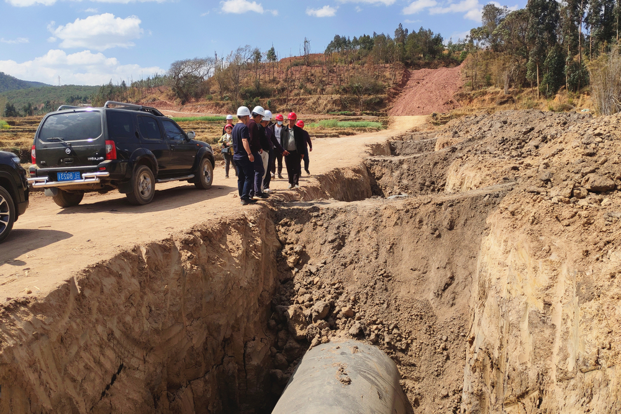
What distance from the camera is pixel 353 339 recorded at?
5613 mm

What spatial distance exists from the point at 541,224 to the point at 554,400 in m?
1.92

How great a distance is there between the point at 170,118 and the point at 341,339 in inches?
260

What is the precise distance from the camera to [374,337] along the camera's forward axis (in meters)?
5.66

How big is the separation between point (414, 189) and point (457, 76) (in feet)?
165

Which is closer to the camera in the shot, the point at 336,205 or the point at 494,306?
the point at 494,306

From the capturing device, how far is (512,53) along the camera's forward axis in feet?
151

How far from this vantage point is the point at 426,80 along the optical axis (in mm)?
59625

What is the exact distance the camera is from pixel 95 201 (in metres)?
8.88

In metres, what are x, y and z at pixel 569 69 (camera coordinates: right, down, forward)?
(22.95, -12.20, 36.56)

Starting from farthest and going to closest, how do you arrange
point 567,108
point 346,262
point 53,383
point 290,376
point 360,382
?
point 567,108
point 346,262
point 290,376
point 360,382
point 53,383

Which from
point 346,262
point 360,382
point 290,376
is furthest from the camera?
point 346,262

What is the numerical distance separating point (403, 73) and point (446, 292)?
6070 centimetres

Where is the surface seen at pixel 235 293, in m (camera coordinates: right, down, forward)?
(-1.07, 1.22, 5.84)

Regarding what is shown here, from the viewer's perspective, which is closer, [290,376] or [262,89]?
[290,376]

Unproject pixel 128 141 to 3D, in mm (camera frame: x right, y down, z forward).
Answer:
(-3468, -1252, 7859)

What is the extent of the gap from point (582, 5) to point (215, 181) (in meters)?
42.3

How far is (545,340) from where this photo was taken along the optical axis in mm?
4082

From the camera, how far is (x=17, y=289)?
380 centimetres

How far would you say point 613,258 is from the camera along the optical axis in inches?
152

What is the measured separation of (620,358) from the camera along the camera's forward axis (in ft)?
10.9

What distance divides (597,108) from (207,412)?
2399 cm

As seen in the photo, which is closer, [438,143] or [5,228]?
[5,228]
